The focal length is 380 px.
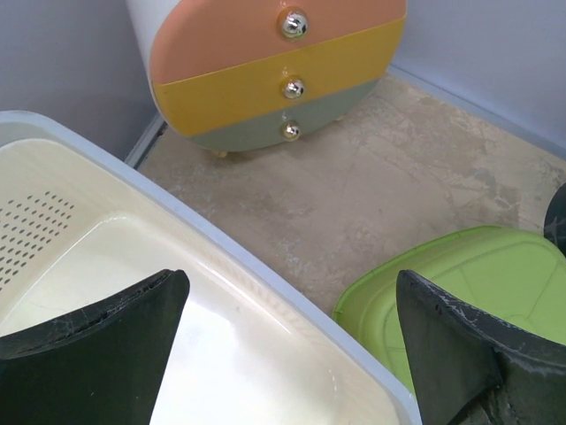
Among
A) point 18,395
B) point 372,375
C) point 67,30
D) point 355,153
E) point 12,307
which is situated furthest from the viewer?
point 355,153

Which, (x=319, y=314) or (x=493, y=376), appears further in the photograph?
(x=319, y=314)

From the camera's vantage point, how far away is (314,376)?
40.5 cm

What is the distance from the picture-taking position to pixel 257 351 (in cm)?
41.2

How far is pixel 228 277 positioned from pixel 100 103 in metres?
0.24

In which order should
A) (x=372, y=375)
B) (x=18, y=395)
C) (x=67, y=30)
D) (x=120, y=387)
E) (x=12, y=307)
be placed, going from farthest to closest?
(x=12, y=307) > (x=67, y=30) > (x=372, y=375) > (x=120, y=387) > (x=18, y=395)

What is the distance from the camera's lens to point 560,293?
359mm

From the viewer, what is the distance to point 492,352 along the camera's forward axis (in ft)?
0.23

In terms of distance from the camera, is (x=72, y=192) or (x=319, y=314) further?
(x=72, y=192)

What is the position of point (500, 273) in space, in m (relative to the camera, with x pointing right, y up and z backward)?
(0.217, -0.060, -0.362)

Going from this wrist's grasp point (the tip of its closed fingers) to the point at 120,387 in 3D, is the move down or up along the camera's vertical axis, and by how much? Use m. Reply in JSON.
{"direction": "down", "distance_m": 0.019}

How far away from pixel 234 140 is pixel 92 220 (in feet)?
0.56

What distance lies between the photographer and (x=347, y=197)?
46.4 cm

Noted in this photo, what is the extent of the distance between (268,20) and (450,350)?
0.26 meters

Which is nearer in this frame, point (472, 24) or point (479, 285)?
point (479, 285)

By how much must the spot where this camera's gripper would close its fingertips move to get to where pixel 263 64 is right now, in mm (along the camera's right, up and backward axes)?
(-19, 146, -164)

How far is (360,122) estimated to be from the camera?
1.617ft

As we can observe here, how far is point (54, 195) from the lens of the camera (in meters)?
0.34

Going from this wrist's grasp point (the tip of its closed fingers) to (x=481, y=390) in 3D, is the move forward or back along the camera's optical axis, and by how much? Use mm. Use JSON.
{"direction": "back", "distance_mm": 74}

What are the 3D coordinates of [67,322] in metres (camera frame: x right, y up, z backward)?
(-0.050, -0.026, -0.091)

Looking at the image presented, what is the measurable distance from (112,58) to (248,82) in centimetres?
18.1

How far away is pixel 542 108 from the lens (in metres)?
0.47

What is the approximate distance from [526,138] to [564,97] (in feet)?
0.23

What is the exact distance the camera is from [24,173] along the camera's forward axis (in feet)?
0.98

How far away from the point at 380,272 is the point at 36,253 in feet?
1.14

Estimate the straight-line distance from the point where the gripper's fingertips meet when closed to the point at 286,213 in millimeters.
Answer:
309

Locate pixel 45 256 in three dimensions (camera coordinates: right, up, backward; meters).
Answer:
(-0.235, -0.044, -0.391)
